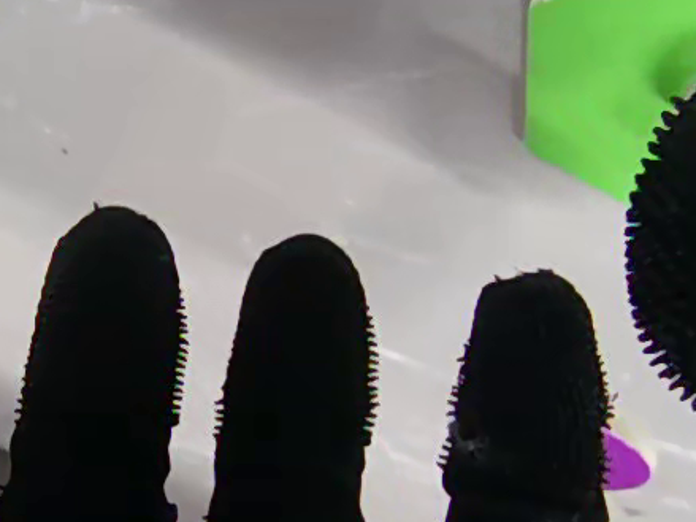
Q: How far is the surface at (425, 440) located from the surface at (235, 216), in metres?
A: around 0.101 m
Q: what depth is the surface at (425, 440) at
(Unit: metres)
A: around 0.247 m
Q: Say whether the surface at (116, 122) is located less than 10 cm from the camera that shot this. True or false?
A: false
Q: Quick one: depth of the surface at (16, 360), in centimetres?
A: around 34.2 cm
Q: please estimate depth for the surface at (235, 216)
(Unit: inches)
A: around 7.0 in
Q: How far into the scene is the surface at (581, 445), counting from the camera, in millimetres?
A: around 98 mm
